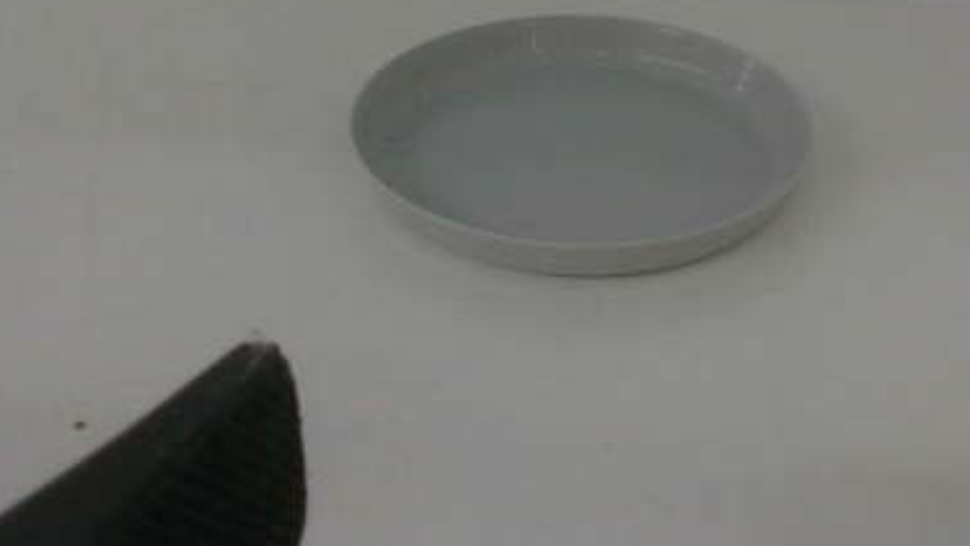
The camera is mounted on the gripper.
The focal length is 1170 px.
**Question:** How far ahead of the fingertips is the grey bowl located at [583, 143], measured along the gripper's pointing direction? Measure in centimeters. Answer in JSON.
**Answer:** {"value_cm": 34.6}

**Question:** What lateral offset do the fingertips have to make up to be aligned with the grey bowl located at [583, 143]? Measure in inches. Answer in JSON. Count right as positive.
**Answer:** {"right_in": -0.5}

